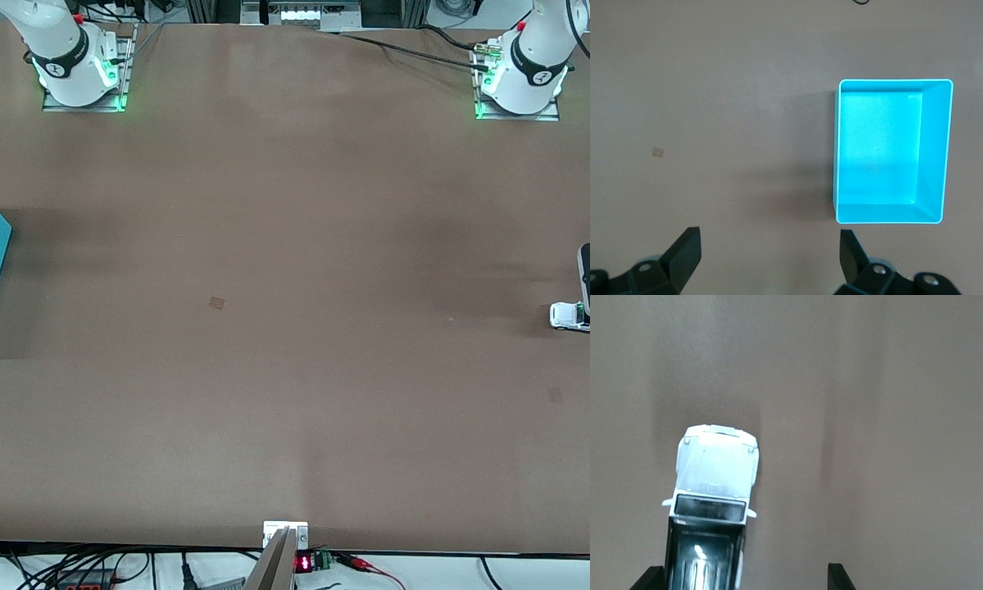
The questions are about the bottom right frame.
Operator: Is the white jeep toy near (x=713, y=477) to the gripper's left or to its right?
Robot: left
